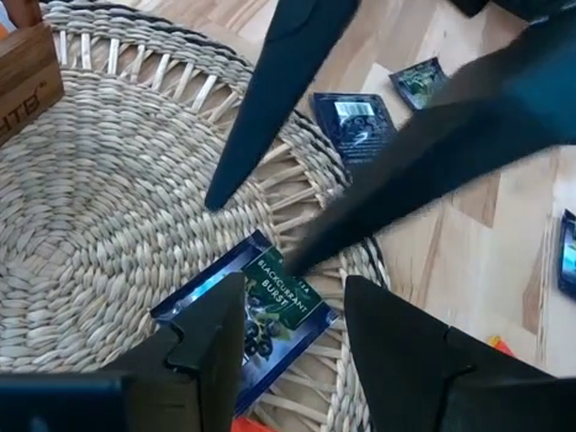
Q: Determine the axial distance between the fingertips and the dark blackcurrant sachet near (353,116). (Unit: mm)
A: 211
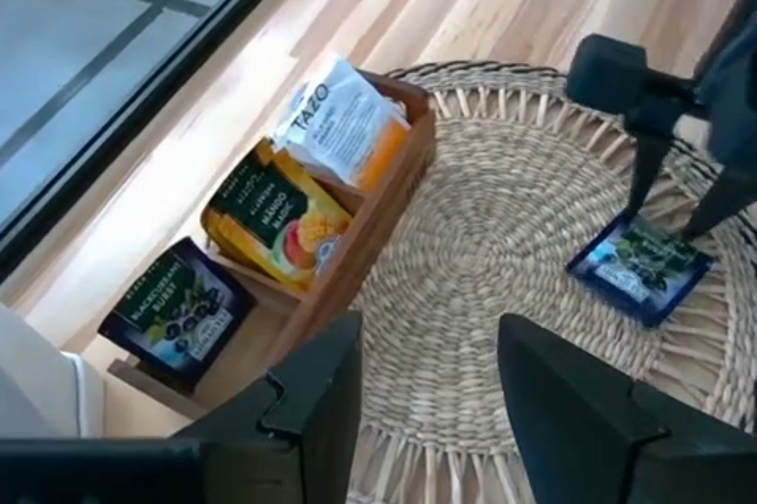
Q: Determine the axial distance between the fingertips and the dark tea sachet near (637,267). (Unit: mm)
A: 199
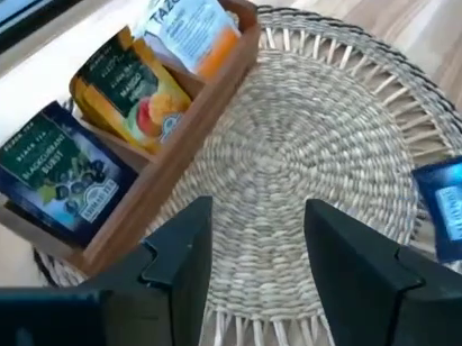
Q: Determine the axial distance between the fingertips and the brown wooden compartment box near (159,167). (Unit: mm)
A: 127
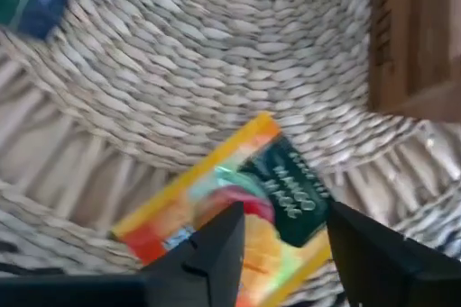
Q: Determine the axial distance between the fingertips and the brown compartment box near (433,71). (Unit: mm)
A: 5
